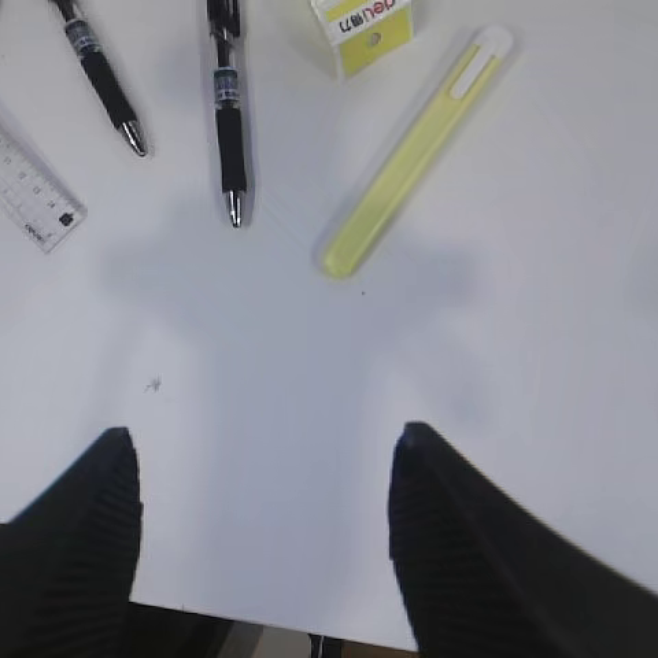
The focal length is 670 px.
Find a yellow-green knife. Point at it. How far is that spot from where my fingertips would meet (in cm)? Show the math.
Where the fingertips would meet: pixel (259, 444), depth ≈ 12.1 cm
Yellow-green knife: pixel (484, 58), depth ≈ 28.9 cm
Forward = object depth - fingertip depth = 28.9 - 12.1 = 16.8 cm
Right of the fingertips ≈ 9.4 cm
Down from the fingertips ≈ -13.0 cm
Straight-line distance = √(forward² + right² + down²) = √(16.8² + 9.4² + (-13.0)²) = 23.2 cm
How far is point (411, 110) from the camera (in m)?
0.30
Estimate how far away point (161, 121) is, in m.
0.32
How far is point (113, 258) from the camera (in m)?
0.32
